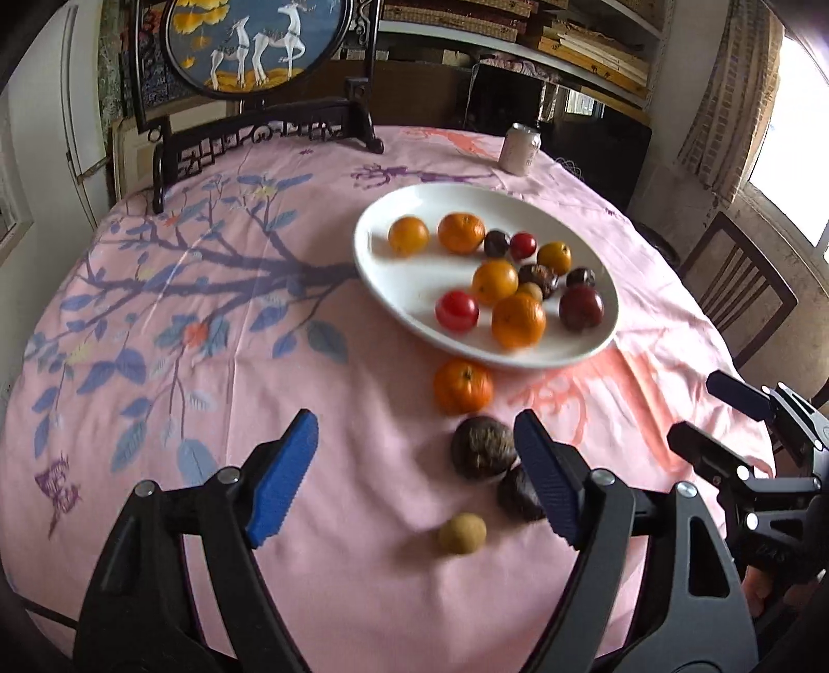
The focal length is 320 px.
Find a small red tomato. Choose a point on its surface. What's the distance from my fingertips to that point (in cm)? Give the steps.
Where the fingertips would meet: pixel (414, 411), depth ≈ 13.1 cm
Small red tomato: pixel (456, 311), depth ≈ 21.9 cm
Forward = object depth - fingertip depth = 21.9 - 13.1 = 8.8 cm
Right of the fingertips ≈ 2.9 cm
Down from the fingertips ≈ -4.6 cm
Total distance = √(forward² + right² + down²) = √(8.8² + 2.9² + (-4.6)²) = 10.3 cm
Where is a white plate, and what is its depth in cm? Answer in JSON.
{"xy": [410, 286], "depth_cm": 26.5}
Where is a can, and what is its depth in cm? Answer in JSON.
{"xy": [522, 141], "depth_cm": 46.1}
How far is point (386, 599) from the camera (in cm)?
12.1
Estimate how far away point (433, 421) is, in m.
0.20
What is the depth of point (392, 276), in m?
0.27
